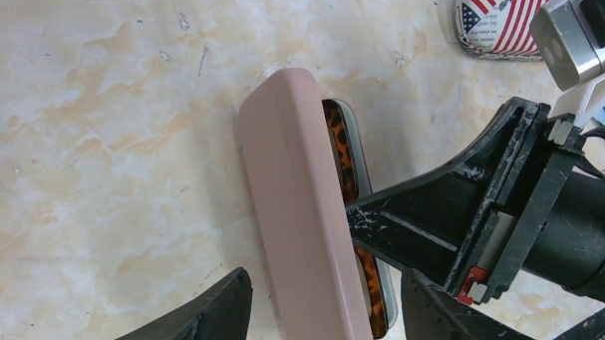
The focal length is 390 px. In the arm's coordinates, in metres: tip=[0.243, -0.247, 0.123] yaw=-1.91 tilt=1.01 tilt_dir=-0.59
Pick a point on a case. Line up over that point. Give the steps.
Case: pixel (304, 218)
Going straight down, the gripper lands at: (279, 275)
Gap right in the picture ~ 0.003 m
Gap up in the picture ~ 0.028 m
Picture right, in the arm's axes = (cos(yaw), sin(yaw)) = (cos(-1.91), sin(-1.91)) = (-0.333, -0.943)
Picture up, in the arm's axes = (-sin(yaw), cos(yaw)) = (0.943, -0.333)
Move = gap right * picture right + gap up * picture up = 0.003 * (-0.333, -0.943) + 0.028 * (0.943, -0.333) = (0.025, -0.012) m
Target = tip + move = (0.243, -0.247) + (0.025, -0.012) = (0.268, -0.259) m
Distance to move = sqrt(0.025**2 + (-0.012)**2) = 0.028 m
Lined up already (within 0.02 m)? 0.028 >= 0.02, so no
